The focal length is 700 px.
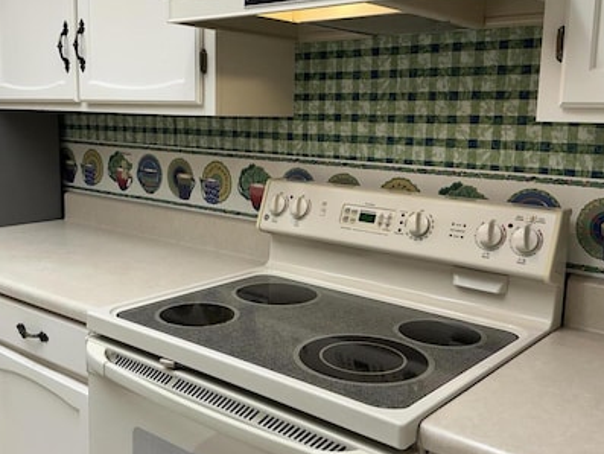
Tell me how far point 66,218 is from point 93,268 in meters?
0.79

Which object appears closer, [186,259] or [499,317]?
[499,317]

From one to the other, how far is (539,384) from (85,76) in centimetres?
140

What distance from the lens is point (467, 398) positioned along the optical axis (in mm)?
1098

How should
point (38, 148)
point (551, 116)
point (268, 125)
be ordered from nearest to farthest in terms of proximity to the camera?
point (551, 116) → point (268, 125) → point (38, 148)

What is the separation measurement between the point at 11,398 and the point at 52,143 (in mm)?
1015

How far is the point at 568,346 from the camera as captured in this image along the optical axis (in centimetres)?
136

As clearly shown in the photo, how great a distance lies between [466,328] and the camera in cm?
143

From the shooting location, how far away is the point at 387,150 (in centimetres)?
172

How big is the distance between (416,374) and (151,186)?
4.35 ft

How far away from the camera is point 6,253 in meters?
1.98

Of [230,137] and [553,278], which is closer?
[553,278]

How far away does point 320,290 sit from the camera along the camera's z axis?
1.67 meters

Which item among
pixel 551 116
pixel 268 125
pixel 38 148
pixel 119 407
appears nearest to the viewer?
pixel 551 116

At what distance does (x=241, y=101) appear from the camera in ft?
5.59

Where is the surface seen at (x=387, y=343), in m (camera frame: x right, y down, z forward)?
(0.16, 0.22, 1.32)

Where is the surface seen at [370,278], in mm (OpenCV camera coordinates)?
(159, 119, 1645)

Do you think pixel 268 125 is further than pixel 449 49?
Yes

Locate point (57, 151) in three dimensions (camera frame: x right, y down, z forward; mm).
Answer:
(-881, -271, 2476)

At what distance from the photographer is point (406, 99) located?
167 centimetres

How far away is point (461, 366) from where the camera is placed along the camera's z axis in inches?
48.0

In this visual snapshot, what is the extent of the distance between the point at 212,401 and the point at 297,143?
2.87 ft

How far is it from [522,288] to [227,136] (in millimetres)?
975
